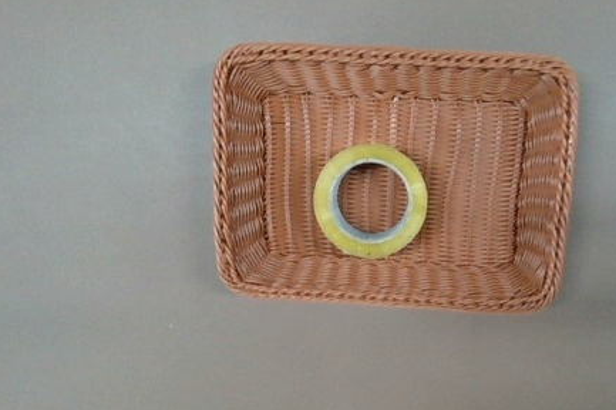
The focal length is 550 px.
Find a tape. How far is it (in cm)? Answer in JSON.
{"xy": [359, 244], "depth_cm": 56.0}
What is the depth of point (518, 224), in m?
0.59
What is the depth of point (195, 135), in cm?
59.6
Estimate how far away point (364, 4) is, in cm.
56.1
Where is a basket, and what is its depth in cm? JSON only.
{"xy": [484, 123], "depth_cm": 57.3}
